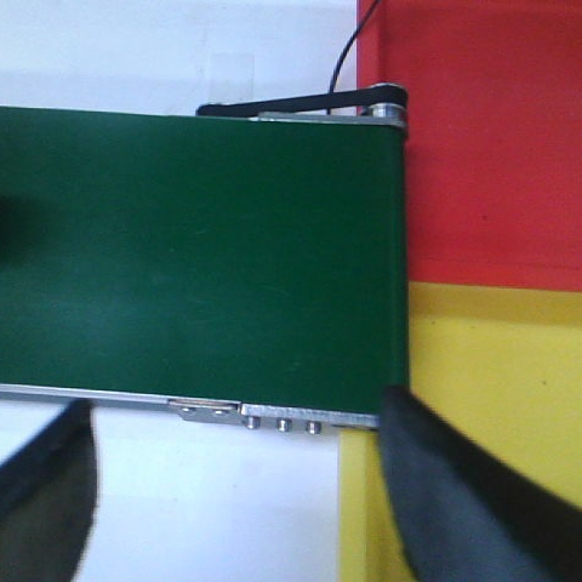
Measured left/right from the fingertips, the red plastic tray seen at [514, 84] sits 7.2 inches to the right.
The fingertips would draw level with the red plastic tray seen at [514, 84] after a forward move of 12.6 inches.
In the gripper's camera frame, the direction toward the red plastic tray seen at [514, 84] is up.
